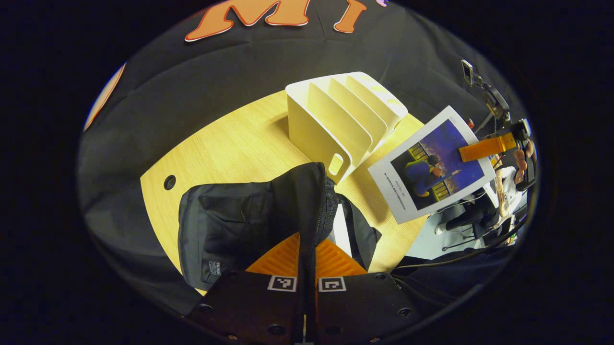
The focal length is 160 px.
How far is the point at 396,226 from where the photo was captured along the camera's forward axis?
1.106 feet

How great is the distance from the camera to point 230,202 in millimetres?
283

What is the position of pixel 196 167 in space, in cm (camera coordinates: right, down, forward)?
(-33.1, -2.7, 38.1)

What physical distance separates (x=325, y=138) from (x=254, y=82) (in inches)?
15.52

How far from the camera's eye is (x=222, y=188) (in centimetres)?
29.8

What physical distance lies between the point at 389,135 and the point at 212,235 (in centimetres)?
63.2

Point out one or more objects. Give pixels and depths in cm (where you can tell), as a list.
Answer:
- wooden table (230, 143): 42.6 cm
- blue-covered book (434, 165)
- black schoolbag (230, 225): 26.5 cm
- white bookshelf (340, 124): 35.1 cm

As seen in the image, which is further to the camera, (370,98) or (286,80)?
(286,80)

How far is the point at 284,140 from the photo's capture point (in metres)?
0.442

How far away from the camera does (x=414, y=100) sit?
0.802 m

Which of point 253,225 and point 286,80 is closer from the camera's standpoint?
point 253,225

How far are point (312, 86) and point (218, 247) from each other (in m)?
0.467

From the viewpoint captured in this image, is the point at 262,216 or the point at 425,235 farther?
the point at 425,235

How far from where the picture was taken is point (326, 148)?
0.313 meters

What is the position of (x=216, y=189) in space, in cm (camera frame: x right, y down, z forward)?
(-19.5, 3.4, 29.0)

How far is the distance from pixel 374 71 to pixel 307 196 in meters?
1.149

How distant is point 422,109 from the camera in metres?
0.826

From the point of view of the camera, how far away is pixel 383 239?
319 mm
